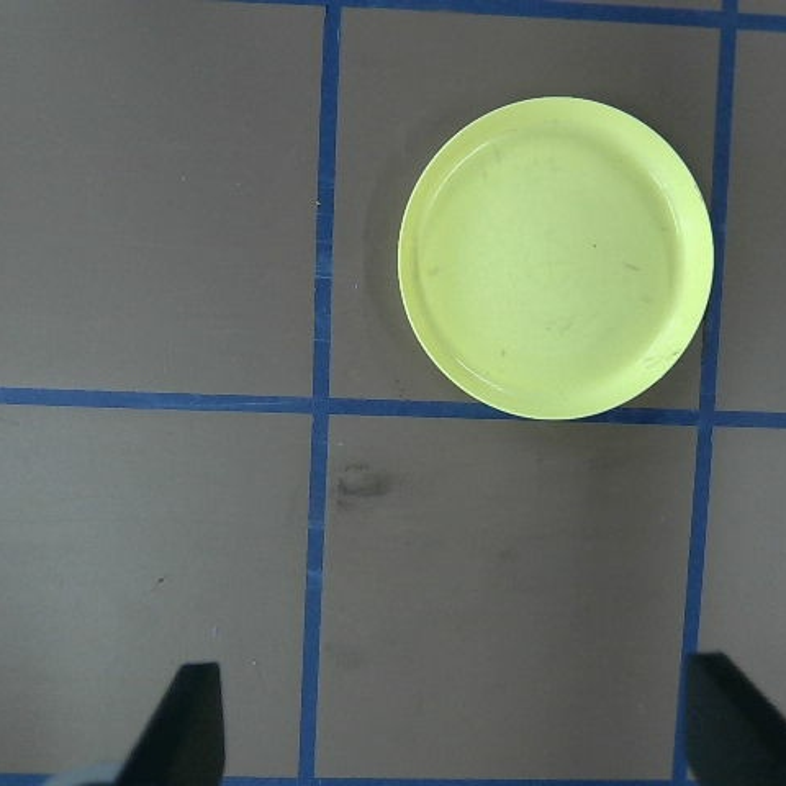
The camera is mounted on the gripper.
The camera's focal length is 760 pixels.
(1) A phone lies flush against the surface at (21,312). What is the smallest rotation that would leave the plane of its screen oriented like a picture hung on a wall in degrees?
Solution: 90
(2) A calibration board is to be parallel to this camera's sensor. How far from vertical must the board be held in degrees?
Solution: 85
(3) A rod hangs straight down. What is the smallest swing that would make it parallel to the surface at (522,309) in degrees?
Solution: 89
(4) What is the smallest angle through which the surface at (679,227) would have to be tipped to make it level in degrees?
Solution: 28
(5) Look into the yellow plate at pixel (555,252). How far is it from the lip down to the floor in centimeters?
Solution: 1.2
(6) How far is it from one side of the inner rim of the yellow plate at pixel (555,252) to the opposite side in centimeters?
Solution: 17.3
